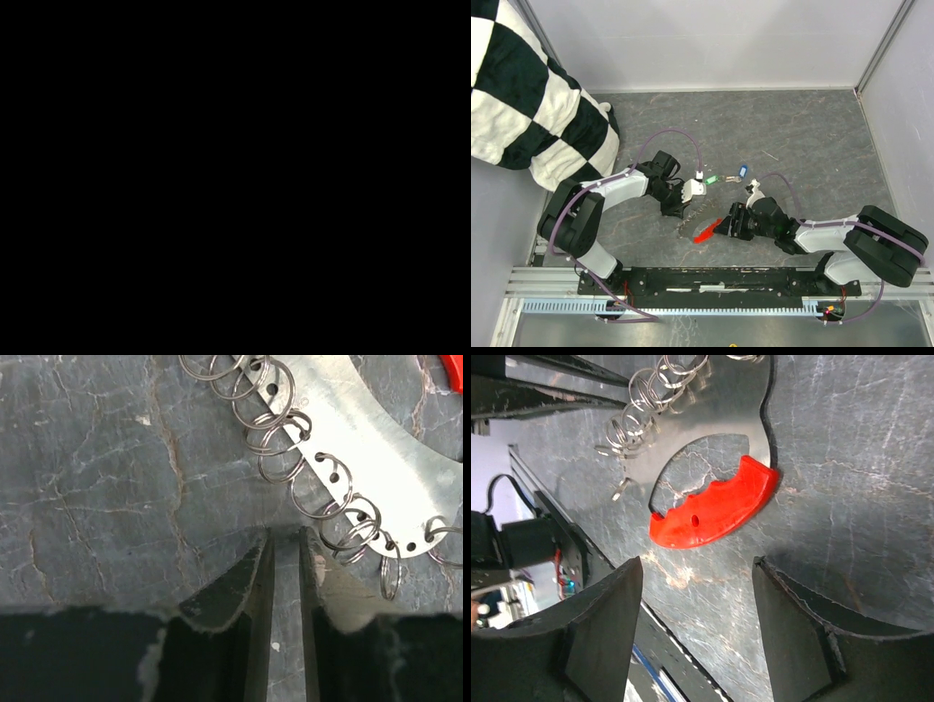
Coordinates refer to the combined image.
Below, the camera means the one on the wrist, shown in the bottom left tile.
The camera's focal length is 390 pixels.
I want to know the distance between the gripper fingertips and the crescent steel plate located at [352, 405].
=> 5.5 cm
